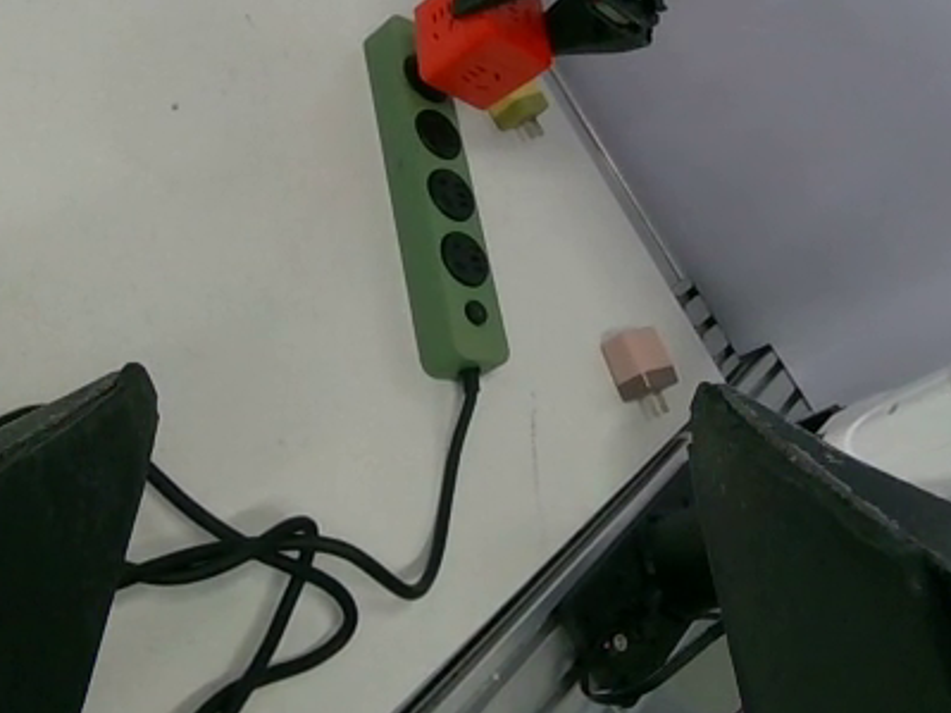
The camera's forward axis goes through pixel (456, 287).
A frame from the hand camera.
### How is the pink plug positioned relative to the camera? Give its x, y, z in centimeters, where the axes are x right, y down, z forward.
(12.7, 5.3, 64.6)

